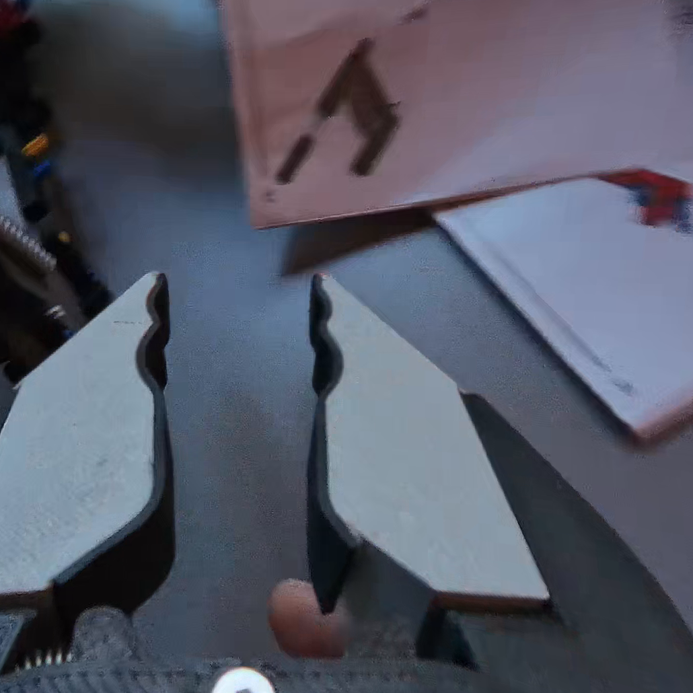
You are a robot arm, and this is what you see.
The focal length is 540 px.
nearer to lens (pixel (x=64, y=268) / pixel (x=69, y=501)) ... pixel (x=69, y=501)
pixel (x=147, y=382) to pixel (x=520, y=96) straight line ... 0.145 metres
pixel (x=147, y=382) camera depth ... 0.090 metres
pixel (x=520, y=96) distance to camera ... 0.174 metres
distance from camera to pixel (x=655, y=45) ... 0.177 metres
